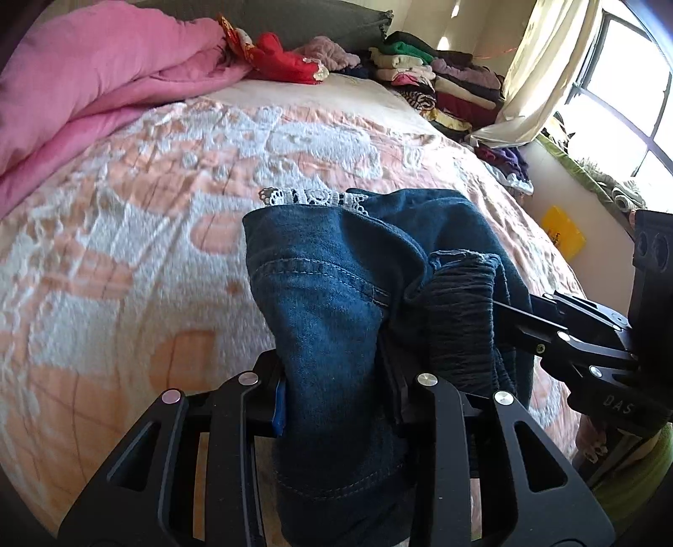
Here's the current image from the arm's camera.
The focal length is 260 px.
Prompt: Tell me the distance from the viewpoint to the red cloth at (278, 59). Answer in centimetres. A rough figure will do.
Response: 67 cm, roughly.

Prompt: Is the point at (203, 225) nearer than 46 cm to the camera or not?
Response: yes

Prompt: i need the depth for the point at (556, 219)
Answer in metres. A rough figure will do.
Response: Close to 1.14 m.

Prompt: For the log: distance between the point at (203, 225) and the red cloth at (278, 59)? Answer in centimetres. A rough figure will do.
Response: About 83 cm, straight-line.

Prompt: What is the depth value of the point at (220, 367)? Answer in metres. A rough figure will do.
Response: 0.15 m, roughly.

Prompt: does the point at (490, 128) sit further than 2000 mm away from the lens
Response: no

